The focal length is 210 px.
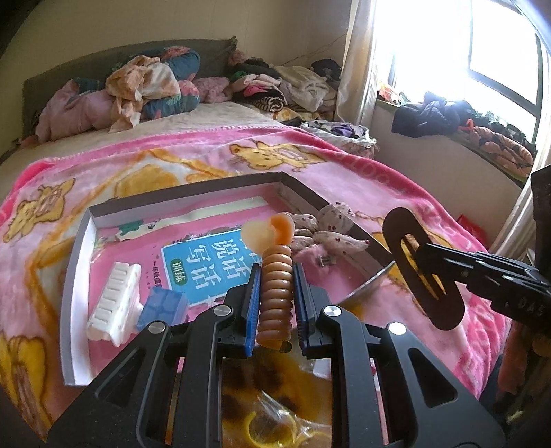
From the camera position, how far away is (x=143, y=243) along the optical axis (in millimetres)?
215

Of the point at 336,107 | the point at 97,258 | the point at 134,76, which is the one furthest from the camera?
the point at 336,107

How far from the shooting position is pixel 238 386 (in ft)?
0.392

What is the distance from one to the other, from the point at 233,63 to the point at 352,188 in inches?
69.37

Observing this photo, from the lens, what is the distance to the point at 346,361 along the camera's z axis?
0.176ft

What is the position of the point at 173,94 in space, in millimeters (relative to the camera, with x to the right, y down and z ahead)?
(-512, -648, 838)

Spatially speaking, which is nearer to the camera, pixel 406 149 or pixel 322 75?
pixel 406 149

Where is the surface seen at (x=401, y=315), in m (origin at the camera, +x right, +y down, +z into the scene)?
(0.132, 0.098, 0.182)

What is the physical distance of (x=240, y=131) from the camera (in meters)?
0.634

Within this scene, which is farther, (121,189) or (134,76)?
(134,76)

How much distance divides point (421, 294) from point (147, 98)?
1202mm

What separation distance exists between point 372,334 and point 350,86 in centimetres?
192.6

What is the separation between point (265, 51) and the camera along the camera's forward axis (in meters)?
1.688

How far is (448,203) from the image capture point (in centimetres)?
115.3

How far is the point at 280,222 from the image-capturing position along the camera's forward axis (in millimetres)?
129

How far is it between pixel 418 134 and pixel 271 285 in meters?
1.673

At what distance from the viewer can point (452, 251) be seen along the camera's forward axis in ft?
0.349

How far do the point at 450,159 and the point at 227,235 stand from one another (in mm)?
1583

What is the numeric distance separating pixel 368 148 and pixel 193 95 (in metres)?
1.093

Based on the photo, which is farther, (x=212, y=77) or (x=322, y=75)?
(x=322, y=75)

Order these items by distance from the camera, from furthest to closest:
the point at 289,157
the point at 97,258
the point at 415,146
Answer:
the point at 415,146
the point at 289,157
the point at 97,258

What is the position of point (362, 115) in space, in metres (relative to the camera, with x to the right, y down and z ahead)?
(0.735, -0.907, 1.517)

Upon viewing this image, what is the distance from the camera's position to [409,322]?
0.175 meters
